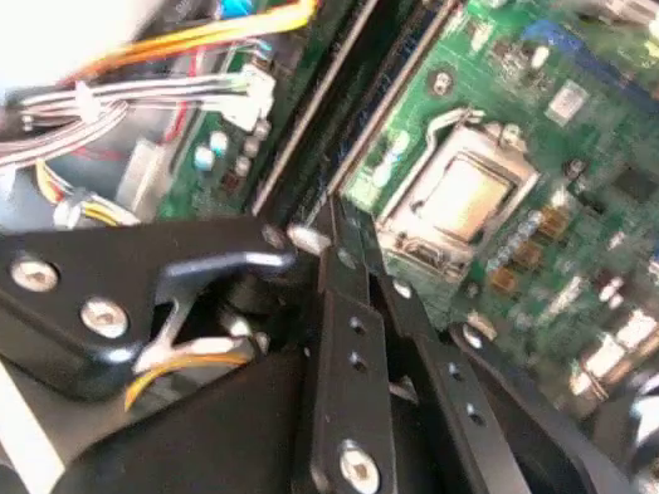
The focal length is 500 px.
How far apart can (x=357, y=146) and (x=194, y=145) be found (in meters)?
0.072

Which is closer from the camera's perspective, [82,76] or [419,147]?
[82,76]

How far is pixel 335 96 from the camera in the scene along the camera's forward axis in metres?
0.205

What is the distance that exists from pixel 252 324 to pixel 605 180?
194 mm

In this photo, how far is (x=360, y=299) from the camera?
0.108 metres

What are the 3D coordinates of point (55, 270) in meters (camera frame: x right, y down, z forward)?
(-0.042, 0.004, 0.074)

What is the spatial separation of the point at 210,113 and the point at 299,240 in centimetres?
10.4

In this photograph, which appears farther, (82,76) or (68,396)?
(82,76)

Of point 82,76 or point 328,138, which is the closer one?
point 82,76

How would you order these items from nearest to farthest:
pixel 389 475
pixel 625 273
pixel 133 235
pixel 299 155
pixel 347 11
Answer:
pixel 389 475
pixel 133 235
pixel 347 11
pixel 299 155
pixel 625 273

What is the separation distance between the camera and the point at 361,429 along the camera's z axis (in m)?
0.071

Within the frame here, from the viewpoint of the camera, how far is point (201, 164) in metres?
0.213

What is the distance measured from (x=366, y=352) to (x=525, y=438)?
41 mm

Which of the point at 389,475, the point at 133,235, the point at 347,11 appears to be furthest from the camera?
the point at 347,11

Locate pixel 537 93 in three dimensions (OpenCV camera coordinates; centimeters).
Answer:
(8.7, -6.5, 21.4)

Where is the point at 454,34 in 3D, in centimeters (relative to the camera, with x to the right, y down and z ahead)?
(5.0, -8.5, 20.1)

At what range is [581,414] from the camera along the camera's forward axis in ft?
0.847

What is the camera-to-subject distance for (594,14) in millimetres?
159

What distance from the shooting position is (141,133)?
0.226 m

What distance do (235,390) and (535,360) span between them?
249 millimetres

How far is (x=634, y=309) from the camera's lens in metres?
0.265

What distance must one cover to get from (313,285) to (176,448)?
0.187 ft

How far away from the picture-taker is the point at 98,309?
0.072 m
